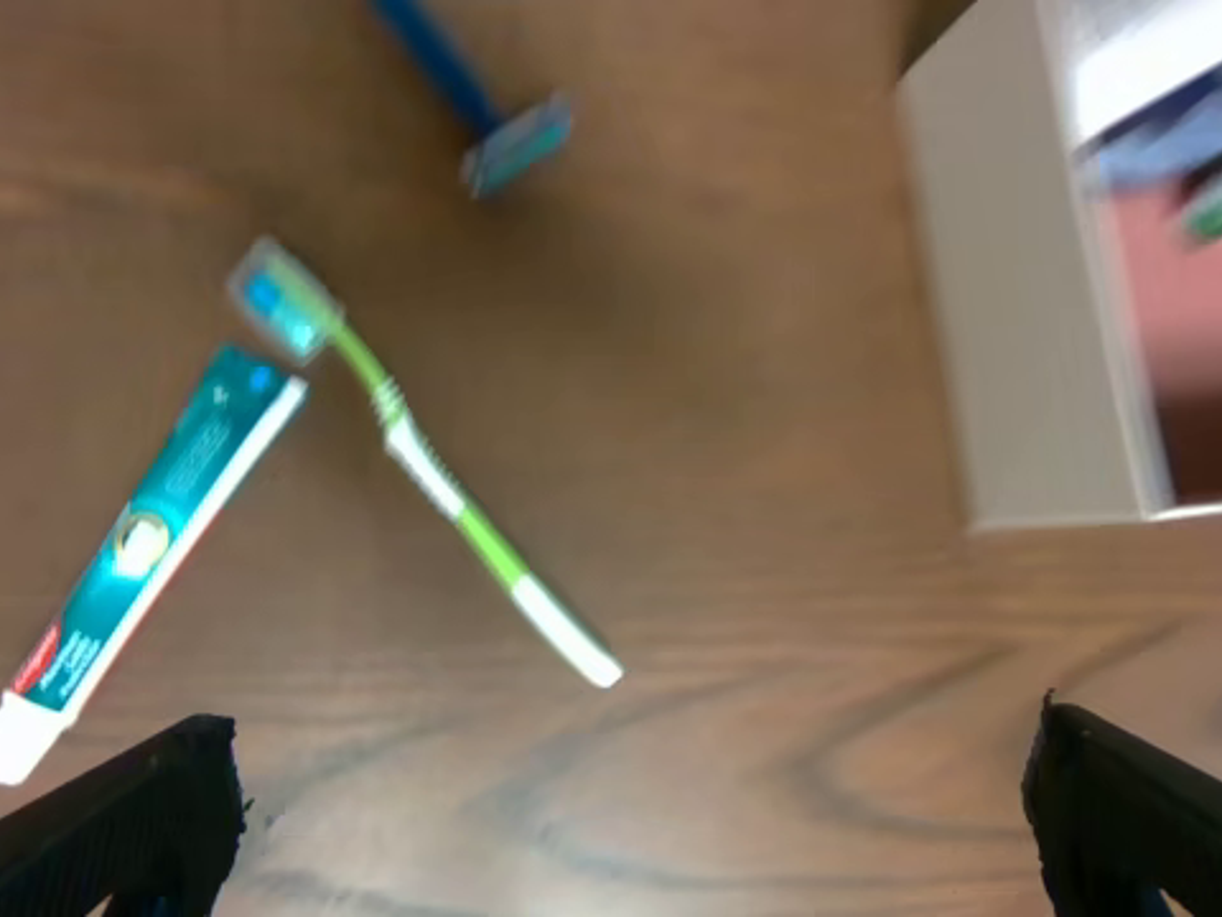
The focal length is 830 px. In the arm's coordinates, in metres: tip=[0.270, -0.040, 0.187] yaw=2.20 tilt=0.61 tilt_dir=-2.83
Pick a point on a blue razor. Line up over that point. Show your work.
Blue razor: pixel (518, 141)
Where the gripper would land: (489, 619)
Error right in the image ≈ 0.004 m
Error up in the image ≈ 0.172 m
Image right, in the arm's axes = (cos(yaw), sin(yaw)) = (cos(2.20), sin(2.20)) = (-0.589, 0.808)
Image up, in the arm's axes = (-sin(yaw), cos(yaw)) = (-0.808, -0.589)
Move = error right × image right + error up × image up = 0.004 × (-0.589, 0.808) + 0.172 × (-0.808, -0.589) = (-0.141, -0.098) m
New position = tip + move = (0.270, -0.040) + (-0.141, -0.098) = (0.129, -0.138) m
Distance to move = √((-0.141)² + (-0.098)²) = 0.172 m
Lined up before the move (within 0.02 m)? 0.172 ≥ 0.02, so no
